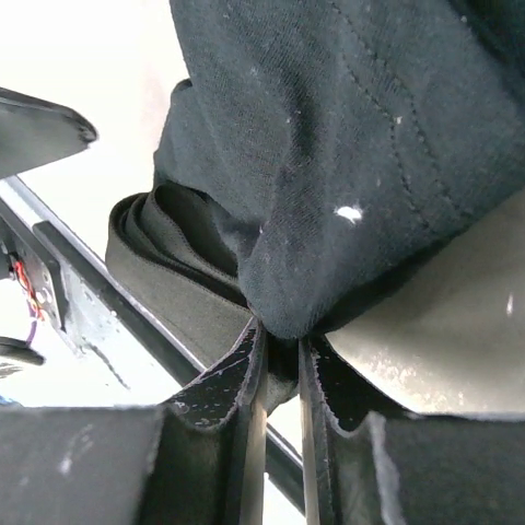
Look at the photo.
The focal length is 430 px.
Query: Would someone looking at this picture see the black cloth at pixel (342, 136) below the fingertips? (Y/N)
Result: N
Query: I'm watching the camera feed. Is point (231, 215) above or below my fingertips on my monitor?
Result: above
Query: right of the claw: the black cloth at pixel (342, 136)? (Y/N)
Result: Y
